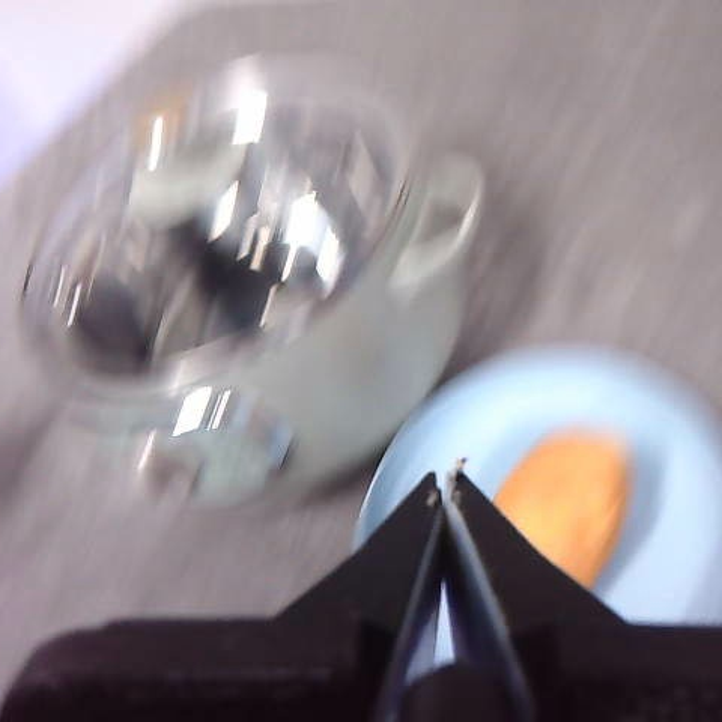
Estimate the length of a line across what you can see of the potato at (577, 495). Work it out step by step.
Physical span ≈ 5.5 cm
Edges: (526, 458), (620, 527)
Span in pixels = √((620 - 526)² + (527 - 458)²) = 117 px
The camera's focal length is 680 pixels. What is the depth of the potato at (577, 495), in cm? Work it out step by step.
Distance from the camera = focal length · physical span / span in pixels = 680 · 5.5 / 117 = 32.0 cm
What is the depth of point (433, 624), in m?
0.114
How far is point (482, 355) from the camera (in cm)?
46.1
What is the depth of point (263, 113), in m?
0.450
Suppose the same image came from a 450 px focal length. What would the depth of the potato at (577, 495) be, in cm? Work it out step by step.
Distance from the camera = focal length · physical span / span in pixels = 450 · 5.5 / 117 = 21.2 cm
